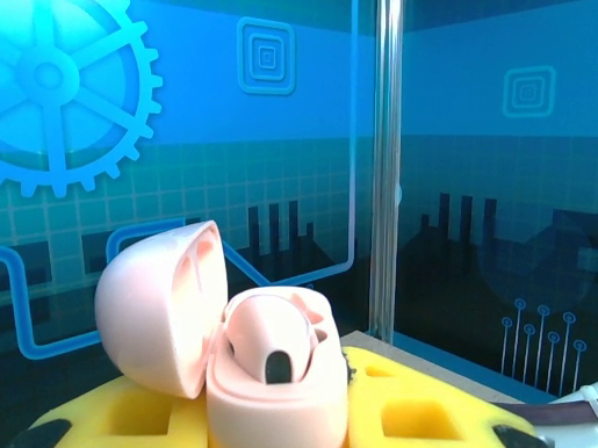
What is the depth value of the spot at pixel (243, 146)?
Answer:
71.3 cm
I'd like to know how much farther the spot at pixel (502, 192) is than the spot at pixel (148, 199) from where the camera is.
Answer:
14.5 cm
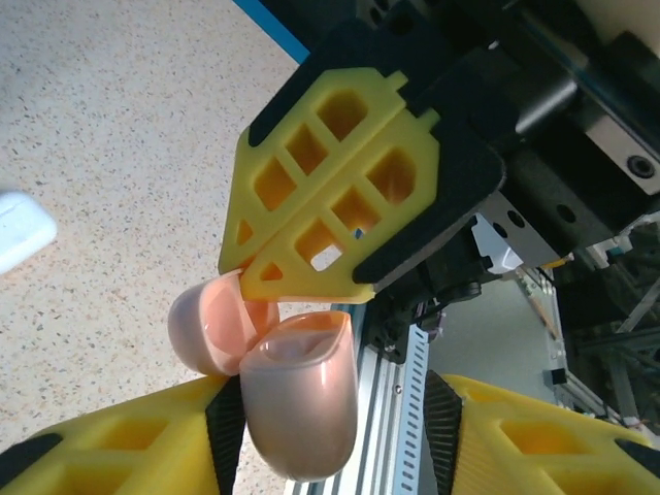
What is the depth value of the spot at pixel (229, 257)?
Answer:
10.1 cm
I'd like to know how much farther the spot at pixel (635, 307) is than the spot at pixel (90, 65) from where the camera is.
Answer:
290.8 cm
